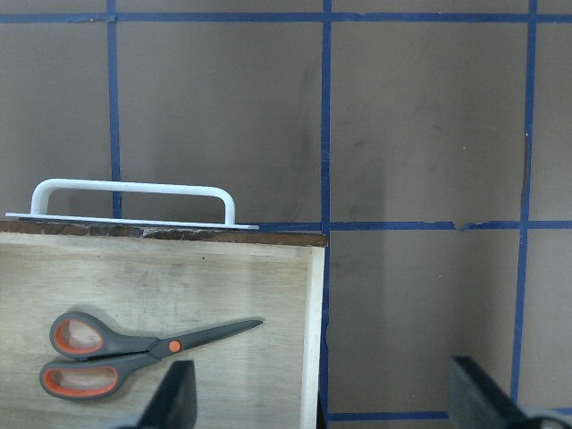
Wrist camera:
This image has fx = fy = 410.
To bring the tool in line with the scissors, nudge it left.
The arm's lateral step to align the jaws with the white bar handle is 0.22 m to the left.
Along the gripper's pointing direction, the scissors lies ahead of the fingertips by 0.21 m.
